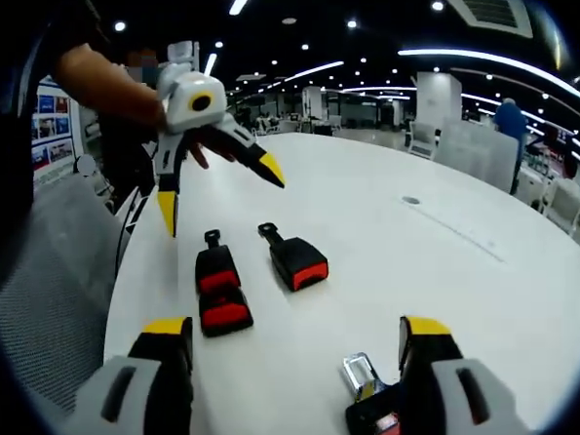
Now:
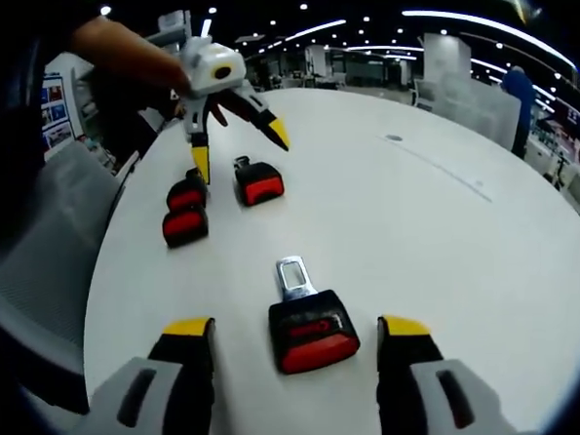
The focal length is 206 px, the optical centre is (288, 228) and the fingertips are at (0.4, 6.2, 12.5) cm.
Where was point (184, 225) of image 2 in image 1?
[227, 317]
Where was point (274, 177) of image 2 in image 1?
[321, 263]
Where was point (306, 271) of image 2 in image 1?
[368, 365]
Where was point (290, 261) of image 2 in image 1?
[355, 358]
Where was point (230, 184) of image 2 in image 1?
[262, 258]
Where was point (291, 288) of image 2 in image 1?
[360, 385]
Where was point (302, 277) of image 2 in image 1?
[369, 373]
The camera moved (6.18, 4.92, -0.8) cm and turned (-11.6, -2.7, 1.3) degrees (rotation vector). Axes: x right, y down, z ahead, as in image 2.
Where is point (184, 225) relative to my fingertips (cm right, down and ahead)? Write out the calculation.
Match in image 1: (227, 317)
Lens distortion: too large to triangulate
Estimated depth ~ 19.2 cm
Right of the camera ~ -10.5 cm
Down from the camera ~ -0.3 cm
Offset = (right, down, depth) - fingertips = (-10.5, -0.3, 19.2) - (0.4, 6.2, 12.5) = (-10.9, -6.5, 6.7) cm
Between the fingers? no
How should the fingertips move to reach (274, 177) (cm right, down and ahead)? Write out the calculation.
Match in image 1: (321, 263)
Lens distortion: small
Corrected for the turn = (321, 263) rotated by (11.6, 2.7, -1.3) degrees = (331, 220)
Disparity in x = 331 - 274 = 57 px
Pixels from centre = 331 - 288 = 43 px
Depth = (focal length * move right - pixels from centre * move ahead) / disparity = (206 * 6.18 - 43 * (-0.8)) / 57 = (1273.08 - (-34.4)) / 57 = 1307.48 / 57 = 22.9 cm
Right of the camera = (x - centre x) * depth / focal length = (274 - 288) * 22.9 / 206 = -1.6 cm
Down from the camera = (y - centre y) * depth / focal length = (177 - 228) * 22.9 / 206 = -5.7 cm
Offset = (right, down, depth) - fingertips = (-1.6, -5.7, 22.9) - (0.4, 6.2, 12.5) = (-2.0, -11.9, 10.4) cm
Between the fingers? no
